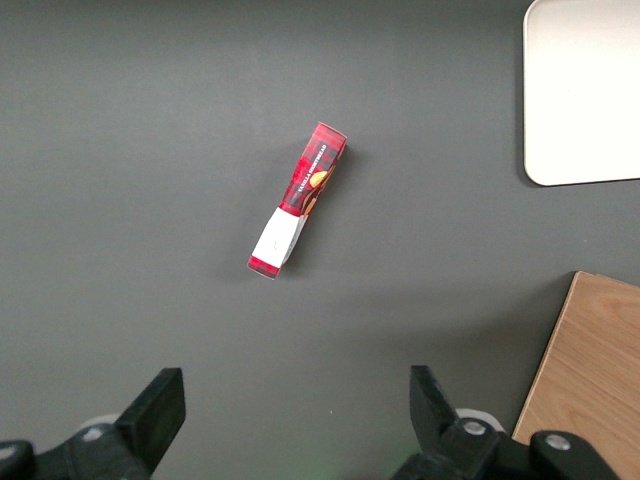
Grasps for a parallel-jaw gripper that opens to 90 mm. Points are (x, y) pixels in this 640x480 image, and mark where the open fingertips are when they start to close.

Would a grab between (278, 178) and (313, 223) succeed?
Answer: Yes

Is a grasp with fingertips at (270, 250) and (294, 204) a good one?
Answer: No

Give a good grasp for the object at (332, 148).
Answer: [[278, 192], [316, 212]]

